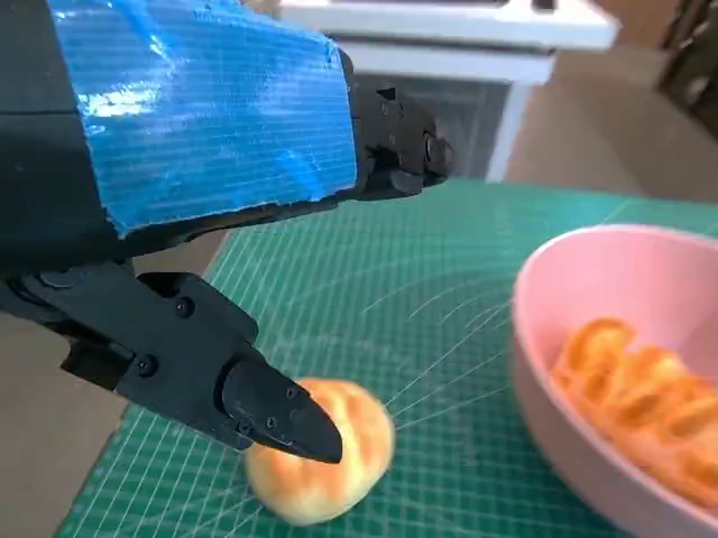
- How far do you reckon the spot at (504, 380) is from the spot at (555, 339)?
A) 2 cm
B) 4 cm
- B)
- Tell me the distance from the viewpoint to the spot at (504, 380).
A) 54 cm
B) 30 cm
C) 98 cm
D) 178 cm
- B)
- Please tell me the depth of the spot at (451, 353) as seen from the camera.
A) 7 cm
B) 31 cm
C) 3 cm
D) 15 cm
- B)
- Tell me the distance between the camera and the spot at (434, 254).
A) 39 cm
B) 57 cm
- A)
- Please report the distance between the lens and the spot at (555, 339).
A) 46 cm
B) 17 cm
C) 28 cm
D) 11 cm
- C)
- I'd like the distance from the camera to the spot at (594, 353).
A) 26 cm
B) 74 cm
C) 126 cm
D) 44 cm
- A)
